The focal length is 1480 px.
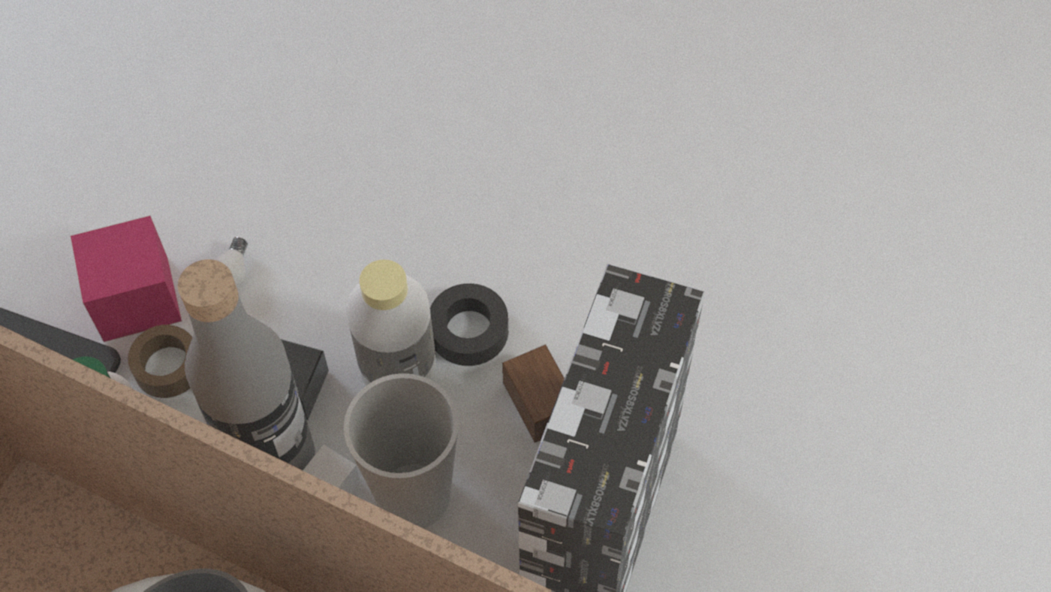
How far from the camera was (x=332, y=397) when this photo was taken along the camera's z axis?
1025 millimetres

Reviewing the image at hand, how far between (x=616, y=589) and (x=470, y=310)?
28.3cm

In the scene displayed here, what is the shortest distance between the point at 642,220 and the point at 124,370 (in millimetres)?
388

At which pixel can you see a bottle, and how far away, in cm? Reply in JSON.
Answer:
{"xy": [390, 324], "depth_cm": 94.7}

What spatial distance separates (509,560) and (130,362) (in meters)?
0.295

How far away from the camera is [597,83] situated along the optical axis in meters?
1.161

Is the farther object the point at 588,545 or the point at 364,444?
the point at 364,444

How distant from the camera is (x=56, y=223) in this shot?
43.22 inches

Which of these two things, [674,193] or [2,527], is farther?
[674,193]

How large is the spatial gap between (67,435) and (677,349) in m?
0.371

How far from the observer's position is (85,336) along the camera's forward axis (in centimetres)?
105.0

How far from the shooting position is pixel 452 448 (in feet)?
2.912

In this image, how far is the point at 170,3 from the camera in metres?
1.204

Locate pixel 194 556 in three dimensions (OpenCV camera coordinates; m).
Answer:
(-0.216, 0.170, 0.965)

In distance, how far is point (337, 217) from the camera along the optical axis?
109.9cm

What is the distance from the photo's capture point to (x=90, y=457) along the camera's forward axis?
2.989ft

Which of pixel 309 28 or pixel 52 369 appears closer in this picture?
pixel 52 369

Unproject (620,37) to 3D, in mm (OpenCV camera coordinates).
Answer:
(76, -206, 1184)
